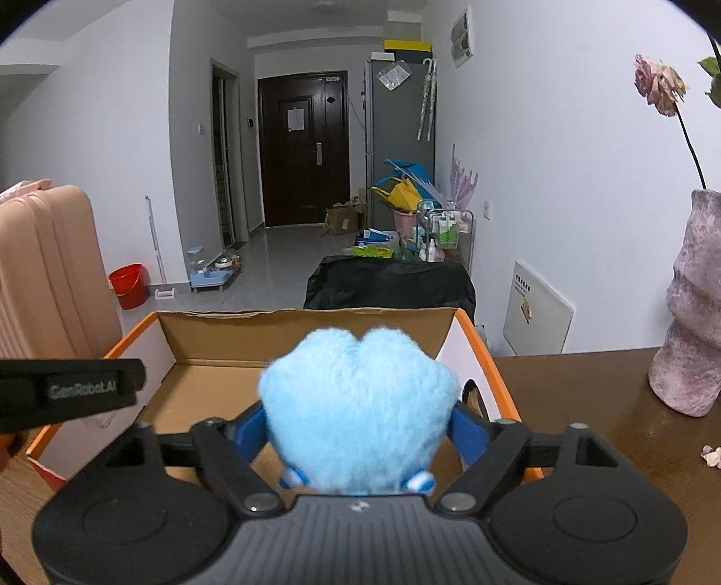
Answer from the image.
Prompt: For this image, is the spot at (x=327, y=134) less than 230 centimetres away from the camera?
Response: No

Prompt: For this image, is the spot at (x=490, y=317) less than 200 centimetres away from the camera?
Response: Yes

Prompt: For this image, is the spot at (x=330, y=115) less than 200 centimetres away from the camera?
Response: No

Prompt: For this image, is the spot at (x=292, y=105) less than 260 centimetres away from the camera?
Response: No

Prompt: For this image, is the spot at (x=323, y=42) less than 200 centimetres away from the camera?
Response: No

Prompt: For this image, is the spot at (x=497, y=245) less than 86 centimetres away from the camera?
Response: No

